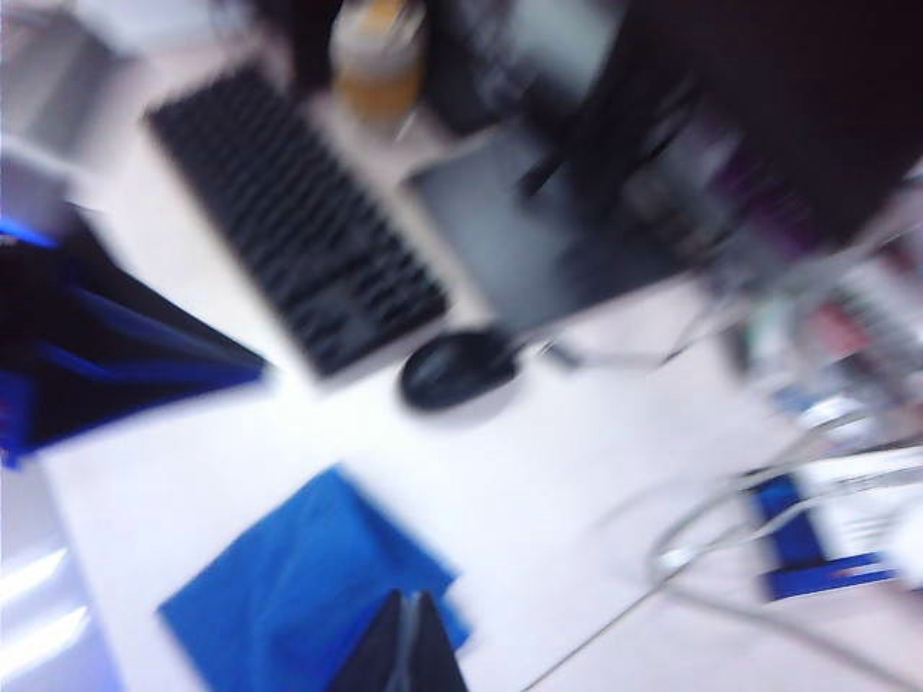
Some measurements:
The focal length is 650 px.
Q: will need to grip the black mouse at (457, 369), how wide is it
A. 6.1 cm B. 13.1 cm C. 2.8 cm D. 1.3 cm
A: A. 6.1 cm
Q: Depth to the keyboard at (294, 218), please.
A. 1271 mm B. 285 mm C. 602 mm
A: C. 602 mm
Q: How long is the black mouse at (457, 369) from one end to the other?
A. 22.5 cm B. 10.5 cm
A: B. 10.5 cm
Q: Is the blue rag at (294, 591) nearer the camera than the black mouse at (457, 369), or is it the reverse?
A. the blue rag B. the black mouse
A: A. the blue rag
